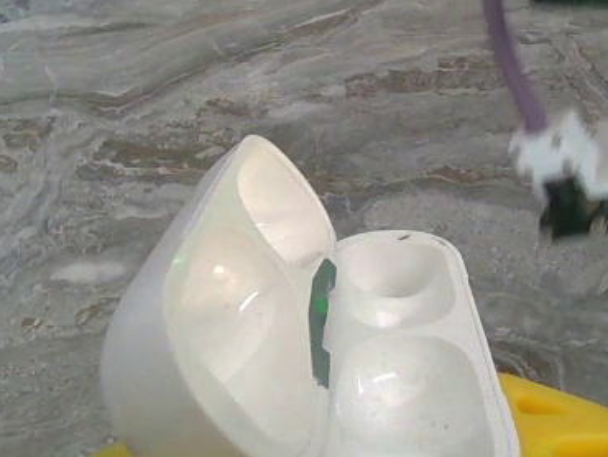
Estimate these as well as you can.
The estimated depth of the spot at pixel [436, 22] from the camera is 47.3 centimeters.
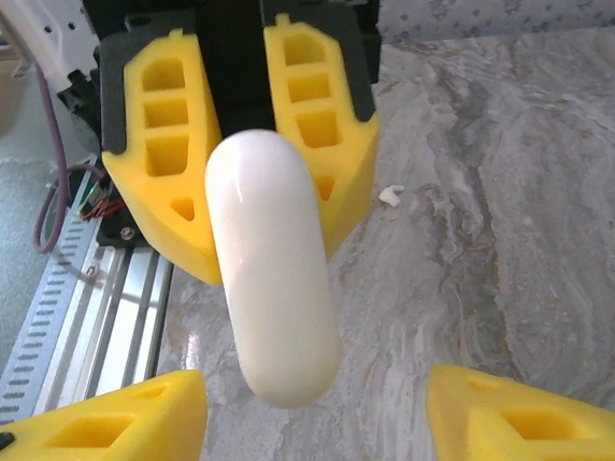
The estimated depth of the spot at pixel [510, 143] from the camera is 49.6 centimeters.
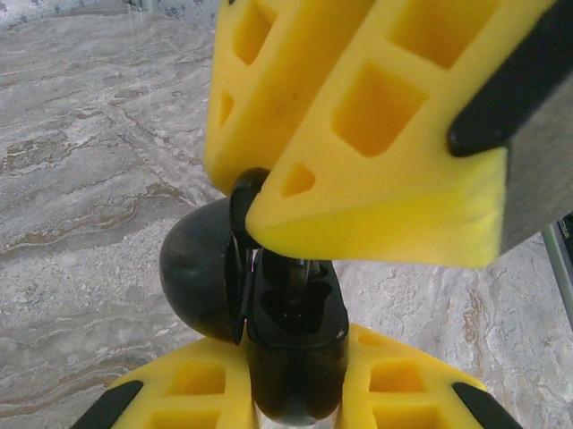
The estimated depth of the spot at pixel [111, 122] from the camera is 36.1 centimeters.
